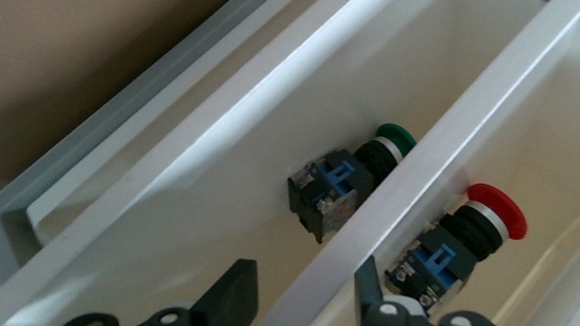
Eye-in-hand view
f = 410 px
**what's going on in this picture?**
a view down into white bins shows a green-capped push button in one and a red-capped push button in the next, with black gripper parts at the bottom edge.

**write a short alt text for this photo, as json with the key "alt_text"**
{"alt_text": "two push button switches, one with a green cap and one with a red cap, lying in separate white compartments"}

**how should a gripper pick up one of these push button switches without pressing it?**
grip it by the sides of its body and avoid pushing down on the cap.

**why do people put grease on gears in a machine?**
grease cuts friction between the teeth, so the gears run smoother and wear out more slowly.

**In the hand cam, gripper up or down to aim squarely at the green-capped button located at column 357, row 176?**
up

